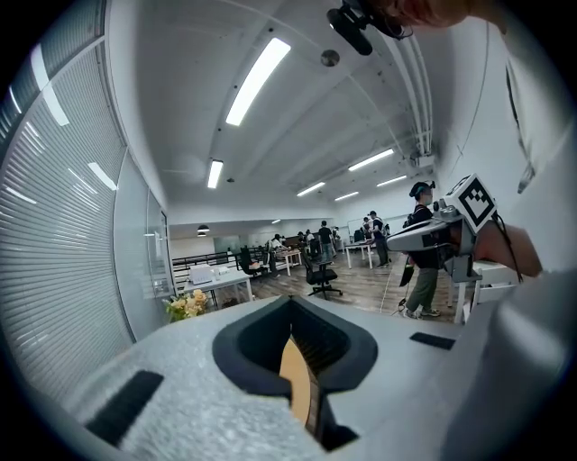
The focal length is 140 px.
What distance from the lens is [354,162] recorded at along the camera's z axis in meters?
4.35

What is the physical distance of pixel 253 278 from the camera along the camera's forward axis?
4.70m

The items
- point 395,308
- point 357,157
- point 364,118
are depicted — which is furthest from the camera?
point 357,157

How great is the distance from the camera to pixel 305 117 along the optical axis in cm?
247.4

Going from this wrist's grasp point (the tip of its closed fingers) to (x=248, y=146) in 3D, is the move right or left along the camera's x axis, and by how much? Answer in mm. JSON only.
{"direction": "left", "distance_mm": 1047}

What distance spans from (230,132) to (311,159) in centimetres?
261.8

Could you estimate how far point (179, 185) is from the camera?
11.693 feet

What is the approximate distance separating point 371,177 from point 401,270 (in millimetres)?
4428

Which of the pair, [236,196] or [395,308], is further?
[236,196]

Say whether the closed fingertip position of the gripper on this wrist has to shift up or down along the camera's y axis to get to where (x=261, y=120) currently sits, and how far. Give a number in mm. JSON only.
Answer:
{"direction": "up", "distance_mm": 2395}

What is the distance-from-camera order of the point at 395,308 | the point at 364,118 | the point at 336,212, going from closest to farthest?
1. the point at 395,308
2. the point at 364,118
3. the point at 336,212

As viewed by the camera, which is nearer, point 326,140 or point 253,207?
point 326,140

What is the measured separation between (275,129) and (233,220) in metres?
3.25

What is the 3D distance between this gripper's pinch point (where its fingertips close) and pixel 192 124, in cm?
334.1

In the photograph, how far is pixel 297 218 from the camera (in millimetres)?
6346

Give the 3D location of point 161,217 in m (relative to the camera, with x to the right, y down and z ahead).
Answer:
(-3.067, -0.303, 2.592)

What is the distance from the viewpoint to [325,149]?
12.072ft

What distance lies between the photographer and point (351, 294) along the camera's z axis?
2.35 metres

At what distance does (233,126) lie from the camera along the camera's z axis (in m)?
2.41

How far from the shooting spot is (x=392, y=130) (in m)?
2.60

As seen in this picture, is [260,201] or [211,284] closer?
[211,284]

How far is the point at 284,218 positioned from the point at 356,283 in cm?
400.2

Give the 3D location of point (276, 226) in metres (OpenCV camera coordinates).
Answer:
(-0.538, -0.154, 5.997)

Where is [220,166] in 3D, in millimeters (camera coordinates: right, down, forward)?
(-1330, -1253, 2363)

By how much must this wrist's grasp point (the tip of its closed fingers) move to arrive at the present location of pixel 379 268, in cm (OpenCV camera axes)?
(254.2, 104.5, 323.9)

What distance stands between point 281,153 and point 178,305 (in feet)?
13.55

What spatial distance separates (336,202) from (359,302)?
5.22 meters
